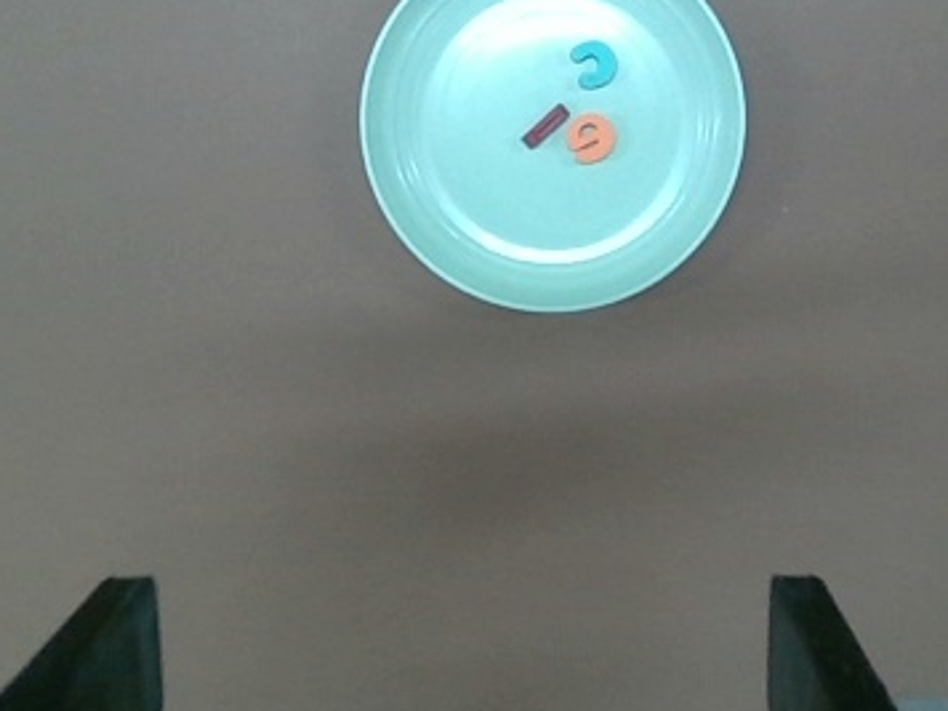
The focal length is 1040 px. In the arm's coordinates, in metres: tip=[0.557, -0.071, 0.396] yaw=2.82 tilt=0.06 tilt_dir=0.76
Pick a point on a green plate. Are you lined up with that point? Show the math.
Green plate: pixel (475, 185)
Where the gripper would land: (536, 218)
Offset right in the image ≈ -0.032 m
Offset up in the image ≈ 0.019 m
Image right, in the arm's axes = (cos(yaw), sin(yaw)) = (cos(2.82), sin(2.82)) = (-0.949, 0.316)
Image up, in the arm's axes = (-sin(yaw), cos(yaw)) = (-0.316, -0.949)
Move = offset right × image right + offset up × image up = -0.032 × (-0.949, 0.316) + 0.019 × (-0.316, -0.949) = (0.024, -0.028) m
New position = tip + move = (0.557, -0.071) + (0.024, -0.028) = (0.581, -0.099) m
Length of the move = √(0.024² + (-0.028)²) = 0.037 m
Lined up (within 0.02 m)? 0.037 ≥ 0.02, so no
